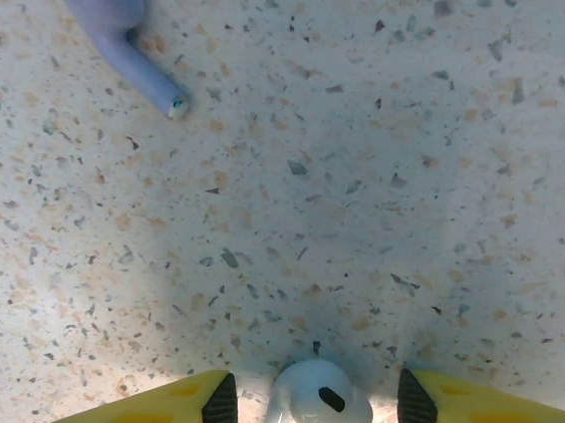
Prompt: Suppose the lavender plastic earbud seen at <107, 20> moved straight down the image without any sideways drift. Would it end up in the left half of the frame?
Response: yes

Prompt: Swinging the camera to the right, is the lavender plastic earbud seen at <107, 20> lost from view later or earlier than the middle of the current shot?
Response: earlier

